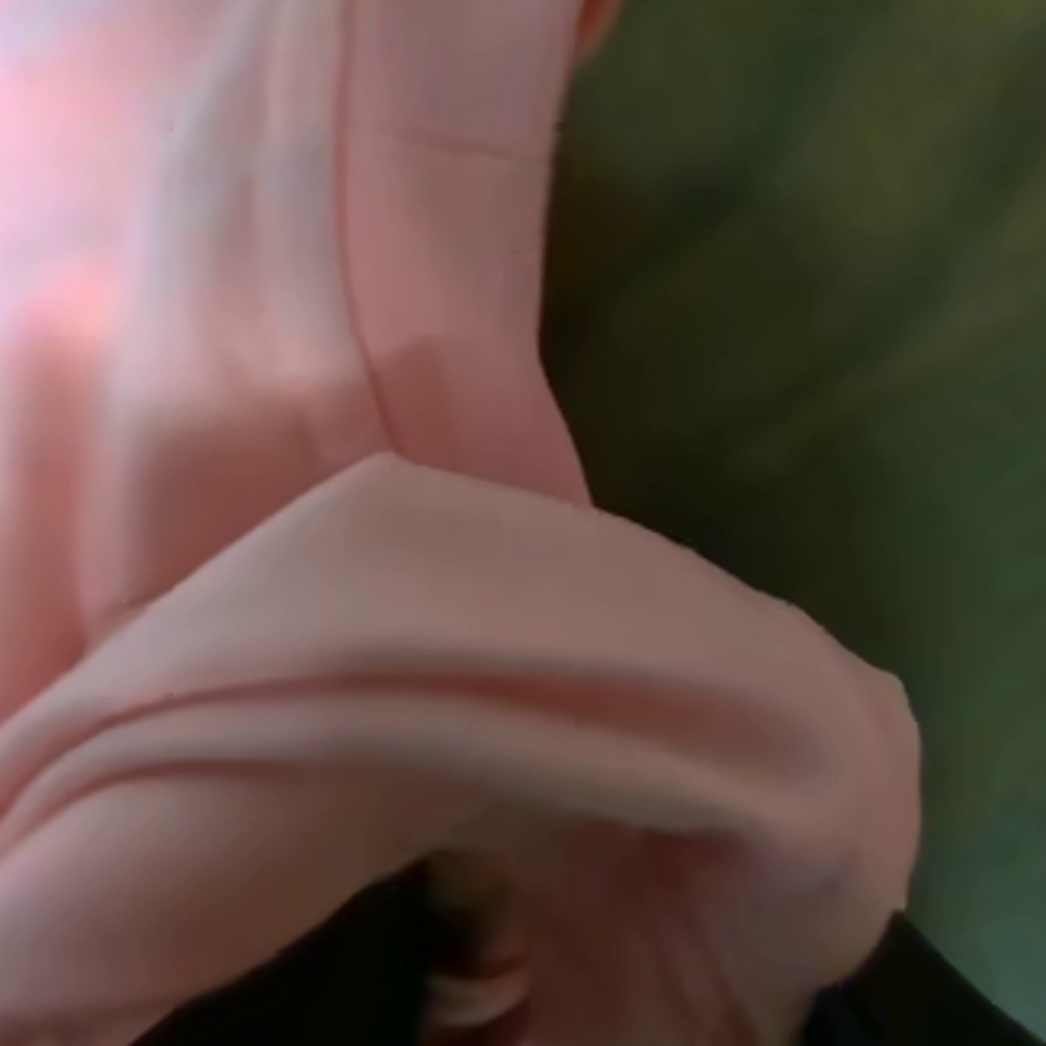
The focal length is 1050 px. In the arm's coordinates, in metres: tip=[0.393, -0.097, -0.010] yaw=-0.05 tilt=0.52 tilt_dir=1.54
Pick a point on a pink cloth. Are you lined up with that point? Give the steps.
Pink cloth: at (117, 617)
Where the gripper would land: (572, 881)
Offset right in the picture ~ -0.041 m
Offset up in the picture ~ 0.024 m
Picture right, in the arm's axes = (cos(yaw), sin(yaw)) = (cos(-0.05), sin(-0.05)) = (0.999, -0.050)
Picture up, in the arm's axes = (-sin(yaw), cos(yaw)) = (0.050, 0.999)
Move = offset right * picture right + offset up * picture up = -0.041 * (0.999, -0.050) + 0.024 * (0.050, 0.999) = (-0.040, 0.026) m
Target = tip + move = (0.393, -0.097) + (-0.040, 0.026) = (0.353, -0.071) m
Length of the move = sqrt((-0.040)**2 + 0.026**2) = 0.048 m
Lined up (within 0.02 m)? 0.048 >= 0.02, so no
